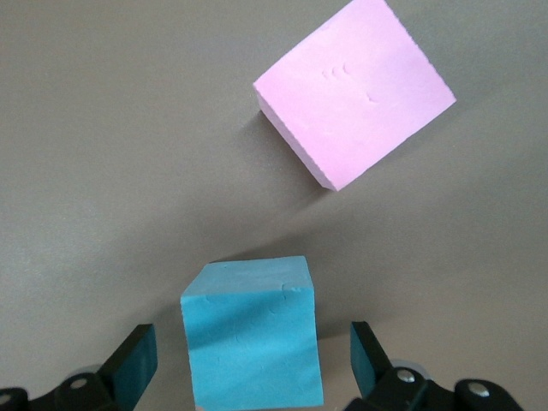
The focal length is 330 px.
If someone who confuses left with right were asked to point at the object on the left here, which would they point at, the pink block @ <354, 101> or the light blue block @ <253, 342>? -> the pink block
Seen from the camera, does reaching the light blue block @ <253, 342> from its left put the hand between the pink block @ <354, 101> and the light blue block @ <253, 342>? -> no
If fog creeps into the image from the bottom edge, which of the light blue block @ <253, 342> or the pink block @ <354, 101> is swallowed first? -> the light blue block
